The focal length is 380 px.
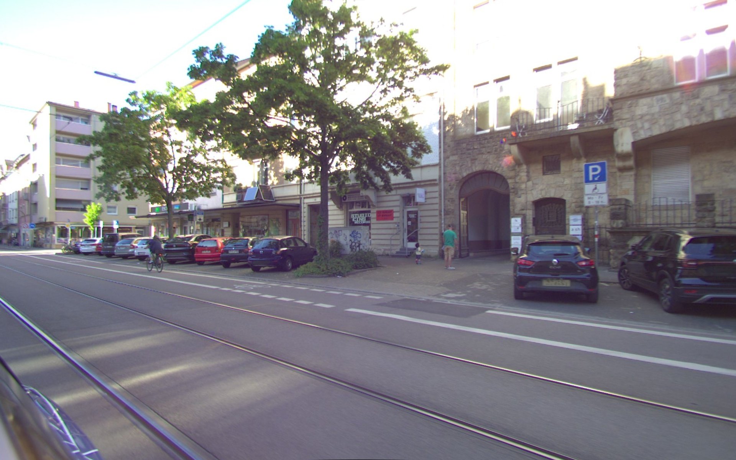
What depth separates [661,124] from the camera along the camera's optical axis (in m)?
12.3

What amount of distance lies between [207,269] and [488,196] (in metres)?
16.2

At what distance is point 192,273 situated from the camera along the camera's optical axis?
680 inches

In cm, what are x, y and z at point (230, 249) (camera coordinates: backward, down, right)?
(-1788, 96, -616)

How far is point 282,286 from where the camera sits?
1201 cm

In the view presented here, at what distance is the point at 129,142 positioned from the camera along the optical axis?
2274 centimetres

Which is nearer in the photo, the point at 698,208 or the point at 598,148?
the point at 698,208

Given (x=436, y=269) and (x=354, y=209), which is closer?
(x=436, y=269)

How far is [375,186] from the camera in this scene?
1950cm

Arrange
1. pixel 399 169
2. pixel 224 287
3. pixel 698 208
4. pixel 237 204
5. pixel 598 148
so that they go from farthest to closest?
pixel 237 204 → pixel 399 169 → pixel 598 148 → pixel 698 208 → pixel 224 287

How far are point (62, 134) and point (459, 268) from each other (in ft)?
181

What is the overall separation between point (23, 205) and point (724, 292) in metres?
84.9

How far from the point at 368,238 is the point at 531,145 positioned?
777 cm

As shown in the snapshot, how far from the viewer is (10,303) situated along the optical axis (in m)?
8.83

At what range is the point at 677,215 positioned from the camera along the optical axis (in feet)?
42.9

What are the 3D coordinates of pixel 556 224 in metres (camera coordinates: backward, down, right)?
(-15.63, -0.17, 7.92)

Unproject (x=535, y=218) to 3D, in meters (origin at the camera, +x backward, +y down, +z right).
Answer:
(-16.02, -0.43, 7.26)

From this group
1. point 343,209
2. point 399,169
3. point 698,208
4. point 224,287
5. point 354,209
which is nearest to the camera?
point 224,287

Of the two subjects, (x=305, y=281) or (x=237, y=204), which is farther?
(x=237, y=204)

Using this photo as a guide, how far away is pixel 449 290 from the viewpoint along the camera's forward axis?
10438 millimetres

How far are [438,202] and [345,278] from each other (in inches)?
299

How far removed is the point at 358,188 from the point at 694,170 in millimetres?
13973

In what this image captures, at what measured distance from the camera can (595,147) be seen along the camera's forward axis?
14.7 metres
